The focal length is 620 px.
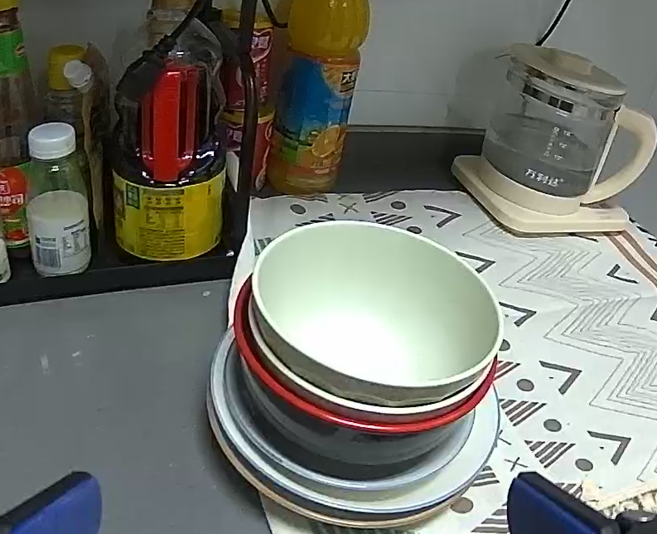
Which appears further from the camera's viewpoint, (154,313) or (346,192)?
(346,192)

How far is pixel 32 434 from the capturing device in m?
0.382

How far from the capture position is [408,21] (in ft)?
2.288

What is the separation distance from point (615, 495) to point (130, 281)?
439 millimetres

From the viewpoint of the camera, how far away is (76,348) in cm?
45.4

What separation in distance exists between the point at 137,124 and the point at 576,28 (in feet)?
2.119

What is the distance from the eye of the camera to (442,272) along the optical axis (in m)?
0.408

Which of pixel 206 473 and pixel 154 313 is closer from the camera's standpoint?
pixel 206 473

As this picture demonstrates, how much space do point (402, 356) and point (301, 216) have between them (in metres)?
0.275

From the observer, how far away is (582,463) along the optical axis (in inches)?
17.30

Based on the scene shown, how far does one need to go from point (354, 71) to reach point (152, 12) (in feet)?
0.793

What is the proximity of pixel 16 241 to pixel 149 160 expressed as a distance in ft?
0.497

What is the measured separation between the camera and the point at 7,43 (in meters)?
0.413

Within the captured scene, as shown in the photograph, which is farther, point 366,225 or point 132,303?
point 132,303

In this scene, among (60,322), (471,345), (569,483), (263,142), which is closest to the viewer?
(471,345)

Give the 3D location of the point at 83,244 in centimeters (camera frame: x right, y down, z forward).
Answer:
(-20.7, -2.2, 49.5)

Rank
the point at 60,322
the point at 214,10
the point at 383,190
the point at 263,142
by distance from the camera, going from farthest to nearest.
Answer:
the point at 383,190 > the point at 263,142 > the point at 214,10 > the point at 60,322

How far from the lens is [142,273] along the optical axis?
51.4cm

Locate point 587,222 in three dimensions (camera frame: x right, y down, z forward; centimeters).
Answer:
(32.4, -6.1, 72.7)

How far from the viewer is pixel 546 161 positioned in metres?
0.671

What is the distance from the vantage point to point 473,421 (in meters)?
0.389

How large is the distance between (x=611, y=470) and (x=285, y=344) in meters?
0.305

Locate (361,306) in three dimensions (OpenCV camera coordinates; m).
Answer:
(0.023, 0.027, 0.423)
